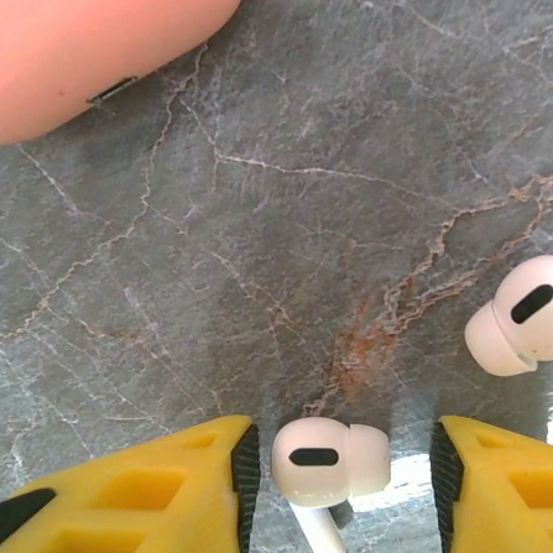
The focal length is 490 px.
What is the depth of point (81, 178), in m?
0.088
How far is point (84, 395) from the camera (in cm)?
9.9
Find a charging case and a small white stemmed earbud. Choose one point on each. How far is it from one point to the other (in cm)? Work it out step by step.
Charging case: at (43, 40), depth ≈ 6.5 cm
Small white stemmed earbud: at (327, 463), depth ≈ 8.3 cm
Gap across the image ≈ 7.5 cm
Depth gap = 8.3 − 6.5 = 1.8 cm
Distance = √(gap across the image² + depth gap²) = √(7.5² + 1.8²) = 7.7 cm
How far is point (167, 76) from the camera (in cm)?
8.2
